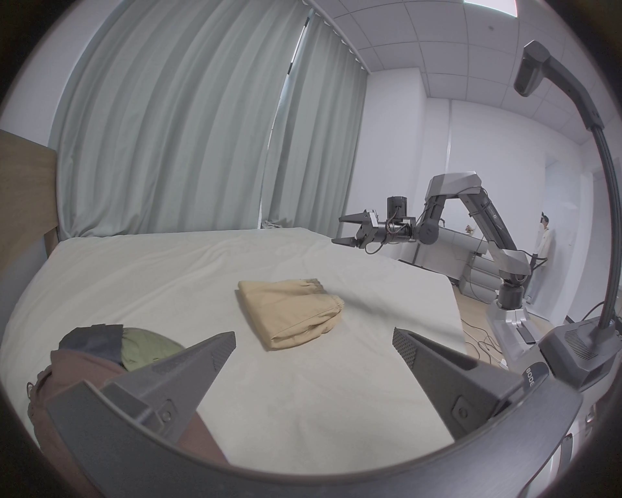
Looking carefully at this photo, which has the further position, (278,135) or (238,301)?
(278,135)

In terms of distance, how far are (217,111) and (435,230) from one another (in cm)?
132.8

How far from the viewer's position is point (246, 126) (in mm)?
1007

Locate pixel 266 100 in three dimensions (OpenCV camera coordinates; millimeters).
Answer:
(-349, -1160, 1023)

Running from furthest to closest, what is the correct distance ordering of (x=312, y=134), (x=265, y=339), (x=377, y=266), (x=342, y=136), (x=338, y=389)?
(x=342, y=136) > (x=312, y=134) > (x=377, y=266) > (x=265, y=339) > (x=338, y=389)

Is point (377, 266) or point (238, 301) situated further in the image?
point (377, 266)

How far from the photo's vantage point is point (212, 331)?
0.306 m

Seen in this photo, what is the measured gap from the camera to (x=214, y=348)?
0.071m

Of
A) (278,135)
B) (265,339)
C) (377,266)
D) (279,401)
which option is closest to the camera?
(279,401)

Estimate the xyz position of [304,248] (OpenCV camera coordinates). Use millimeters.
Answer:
(-42, -4, 1039)

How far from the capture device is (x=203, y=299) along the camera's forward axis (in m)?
0.393

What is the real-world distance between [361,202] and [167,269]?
7.202 ft

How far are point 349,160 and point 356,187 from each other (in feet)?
1.272

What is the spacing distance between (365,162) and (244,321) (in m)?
2.349

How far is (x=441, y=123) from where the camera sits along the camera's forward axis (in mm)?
1850

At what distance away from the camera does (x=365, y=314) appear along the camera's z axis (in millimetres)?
475

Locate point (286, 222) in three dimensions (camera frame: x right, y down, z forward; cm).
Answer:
(-24.6, -26.8, 166.4)

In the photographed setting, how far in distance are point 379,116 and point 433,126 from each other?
105.0cm

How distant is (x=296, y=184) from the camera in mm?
1571

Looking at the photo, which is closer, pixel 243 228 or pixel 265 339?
pixel 265 339

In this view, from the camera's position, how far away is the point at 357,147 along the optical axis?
2087 millimetres

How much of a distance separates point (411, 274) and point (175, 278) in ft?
3.732

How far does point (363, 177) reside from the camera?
2.113 meters
